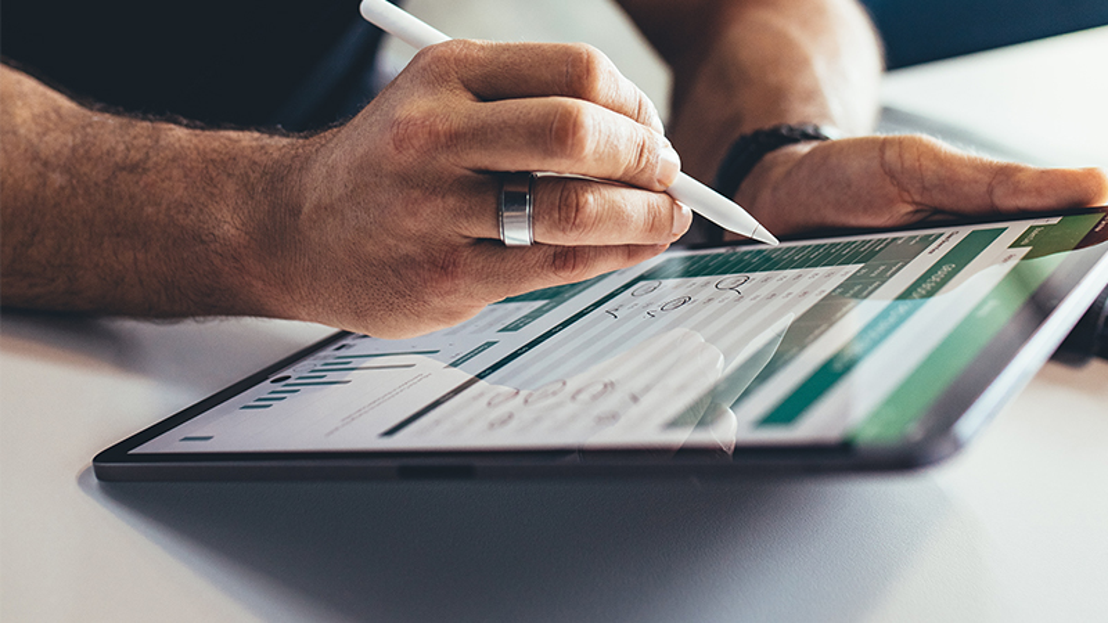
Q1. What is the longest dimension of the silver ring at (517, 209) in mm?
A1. 22

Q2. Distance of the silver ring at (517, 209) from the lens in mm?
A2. 234

